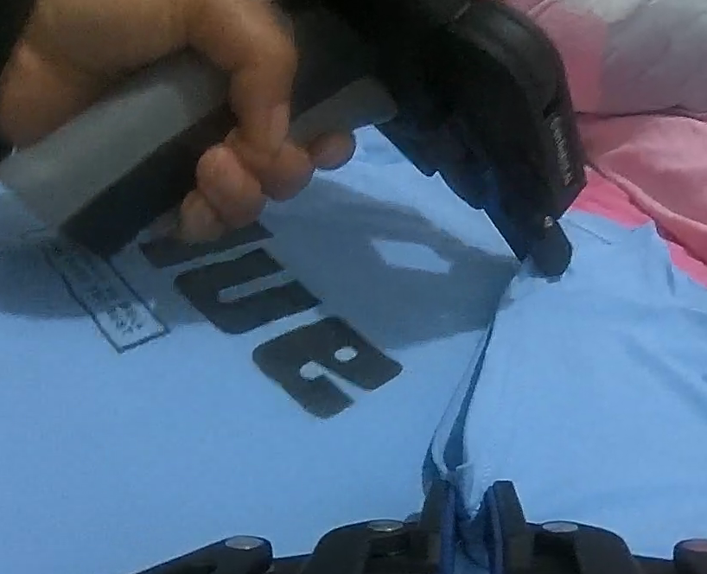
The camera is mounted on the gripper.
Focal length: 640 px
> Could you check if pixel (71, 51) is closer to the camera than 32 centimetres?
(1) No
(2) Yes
2
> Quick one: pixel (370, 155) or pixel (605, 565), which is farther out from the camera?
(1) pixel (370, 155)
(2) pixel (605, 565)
1
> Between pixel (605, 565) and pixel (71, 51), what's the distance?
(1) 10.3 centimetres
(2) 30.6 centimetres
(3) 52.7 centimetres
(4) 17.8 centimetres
4
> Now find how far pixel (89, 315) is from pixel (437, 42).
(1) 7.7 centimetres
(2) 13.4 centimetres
2
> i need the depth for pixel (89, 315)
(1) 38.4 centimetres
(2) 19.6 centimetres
2
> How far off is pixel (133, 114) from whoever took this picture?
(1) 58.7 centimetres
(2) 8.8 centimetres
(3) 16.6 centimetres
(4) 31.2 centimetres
3
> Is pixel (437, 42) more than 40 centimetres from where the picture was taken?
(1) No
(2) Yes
1
